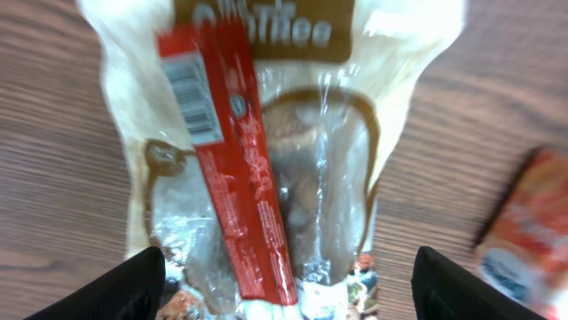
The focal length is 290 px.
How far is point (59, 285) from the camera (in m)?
0.19
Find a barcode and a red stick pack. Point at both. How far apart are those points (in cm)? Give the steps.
Barcode: pixel (184, 67), depth ≈ 10.3 cm
Red stick pack: pixel (204, 52), depth ≈ 10.2 cm
Gap across the image ≈ 0.9 cm
Depth gap = 10.3 − 10.2 = 0.1 cm
Total distance = √(gap across the image² + depth gap²) = √(0.9² + 0.1²) = 0.9 cm
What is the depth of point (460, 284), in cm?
7.1
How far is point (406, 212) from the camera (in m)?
0.16
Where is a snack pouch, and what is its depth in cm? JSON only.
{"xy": [521, 252], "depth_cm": 14.1}
